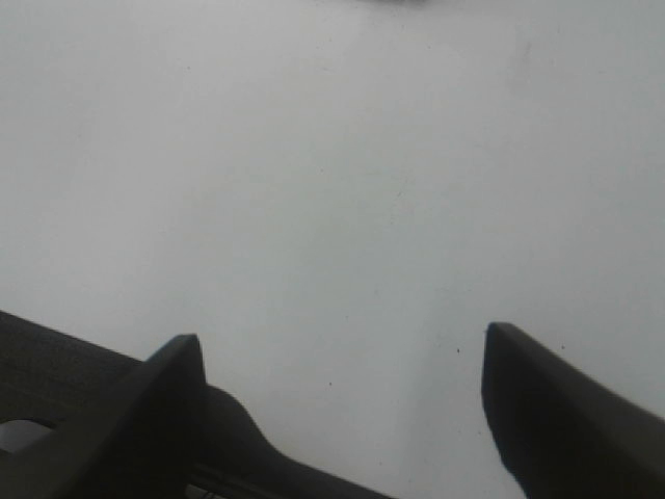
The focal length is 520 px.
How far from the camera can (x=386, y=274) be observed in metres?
0.351

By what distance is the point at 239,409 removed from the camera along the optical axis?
1.078 ft

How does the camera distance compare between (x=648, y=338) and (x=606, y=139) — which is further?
(x=606, y=139)

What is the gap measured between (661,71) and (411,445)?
1.066 ft

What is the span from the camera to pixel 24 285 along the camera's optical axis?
360 millimetres

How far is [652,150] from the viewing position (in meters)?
0.372

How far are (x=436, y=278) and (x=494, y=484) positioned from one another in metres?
0.246

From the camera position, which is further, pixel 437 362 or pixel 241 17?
pixel 241 17

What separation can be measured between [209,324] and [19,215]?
0.536ft

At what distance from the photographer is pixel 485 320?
0.339 m

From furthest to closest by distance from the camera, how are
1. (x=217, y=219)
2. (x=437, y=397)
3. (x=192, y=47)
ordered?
(x=192, y=47) > (x=217, y=219) > (x=437, y=397)

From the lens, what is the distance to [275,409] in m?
0.327

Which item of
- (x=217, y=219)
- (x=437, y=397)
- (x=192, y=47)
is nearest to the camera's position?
(x=437, y=397)

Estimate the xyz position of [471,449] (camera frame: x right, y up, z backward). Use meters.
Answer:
(0.084, -0.132, -0.316)

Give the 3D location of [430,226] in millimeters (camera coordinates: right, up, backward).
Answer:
(68, 3, -360)

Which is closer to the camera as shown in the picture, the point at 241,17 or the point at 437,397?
the point at 437,397

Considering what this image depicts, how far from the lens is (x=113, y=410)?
7.8cm

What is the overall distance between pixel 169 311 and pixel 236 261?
55 millimetres

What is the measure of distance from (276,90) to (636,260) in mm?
278

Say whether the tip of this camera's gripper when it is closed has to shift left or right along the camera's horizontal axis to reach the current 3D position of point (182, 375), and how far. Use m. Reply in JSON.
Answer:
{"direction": "left", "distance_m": 0.030}

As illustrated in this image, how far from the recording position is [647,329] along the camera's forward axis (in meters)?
0.334

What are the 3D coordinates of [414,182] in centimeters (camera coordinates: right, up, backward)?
(5.8, 3.4, -37.0)

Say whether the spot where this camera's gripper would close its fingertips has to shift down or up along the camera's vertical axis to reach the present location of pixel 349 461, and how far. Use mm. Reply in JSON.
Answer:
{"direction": "down", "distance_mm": 108}

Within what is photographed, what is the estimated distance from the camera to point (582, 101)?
384mm

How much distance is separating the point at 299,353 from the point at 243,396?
44mm

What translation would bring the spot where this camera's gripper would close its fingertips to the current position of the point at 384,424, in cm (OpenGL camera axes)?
(3.2, -8.9, -20.2)

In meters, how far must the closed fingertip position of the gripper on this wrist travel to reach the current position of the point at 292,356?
0.223
